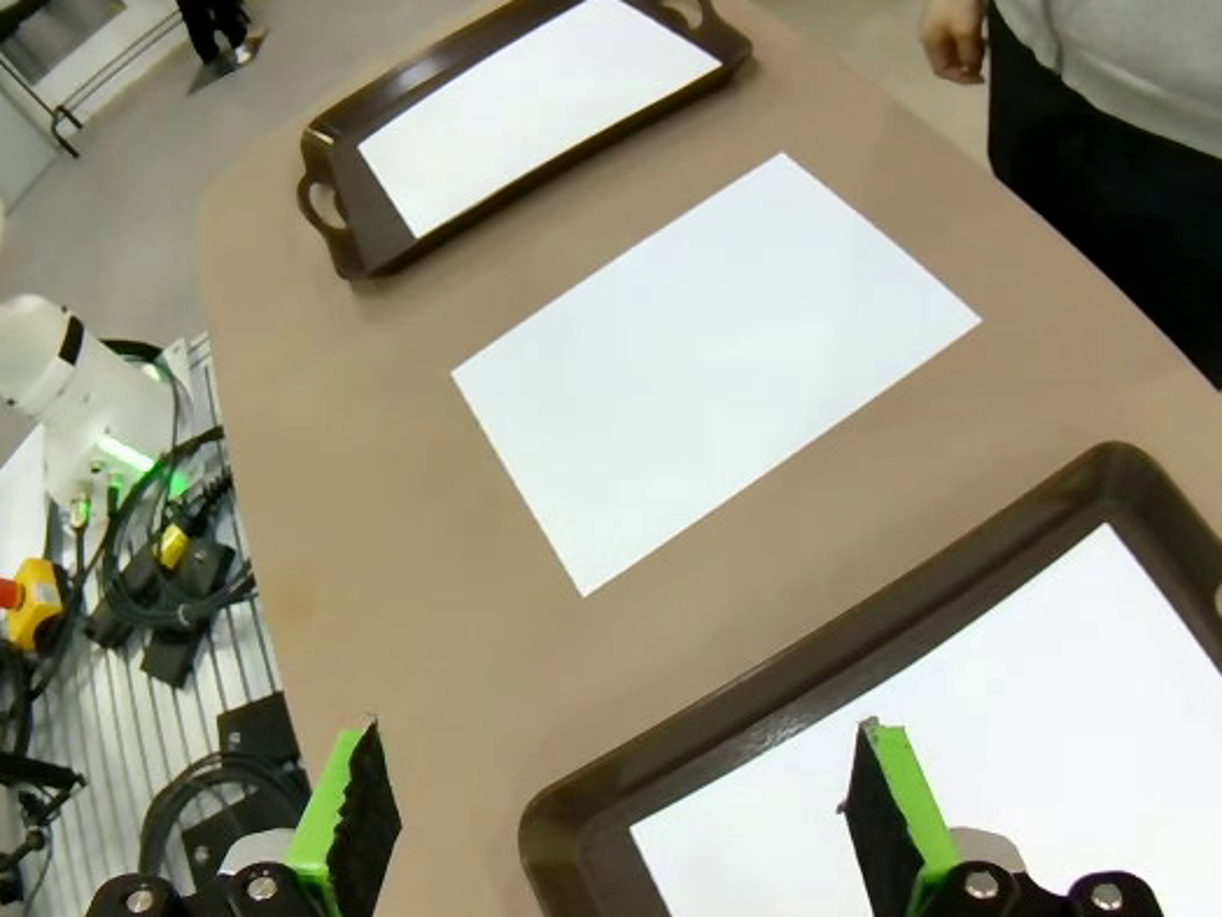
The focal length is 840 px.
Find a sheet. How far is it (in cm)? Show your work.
Location: (761, 318)
Opposite edges: (518, 484), (882, 236)
Apparent span = sqrt((882 - 518)**2 + (484 - 236)**2) = 440 px
Physical span ~ 29.3 cm
Distance = focal length * physical span / apparent span = 840 * 29.3 / 440 = 55.9 cm
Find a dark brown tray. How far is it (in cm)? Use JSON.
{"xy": [600, 901], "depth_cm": 39.7}
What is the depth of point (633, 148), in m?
0.639
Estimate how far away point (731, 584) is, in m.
0.459
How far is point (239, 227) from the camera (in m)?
0.776
